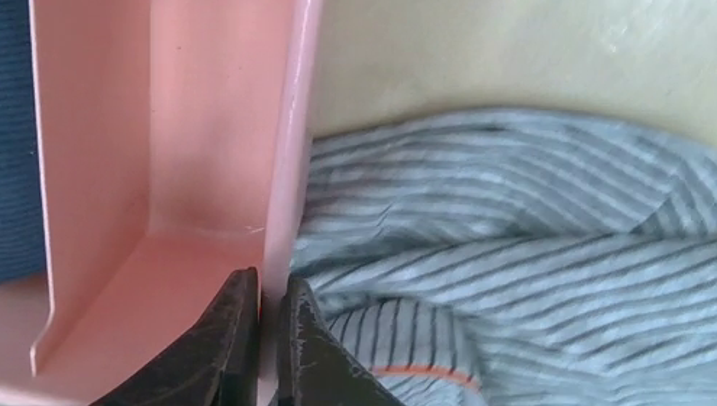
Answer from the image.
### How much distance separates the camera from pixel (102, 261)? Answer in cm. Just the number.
18.6

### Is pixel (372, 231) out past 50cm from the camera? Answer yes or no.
no

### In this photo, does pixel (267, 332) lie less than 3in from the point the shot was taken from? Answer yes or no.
no

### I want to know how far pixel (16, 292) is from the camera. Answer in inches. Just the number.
7.1

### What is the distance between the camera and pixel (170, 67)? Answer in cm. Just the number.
19.8

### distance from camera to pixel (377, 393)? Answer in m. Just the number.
0.078

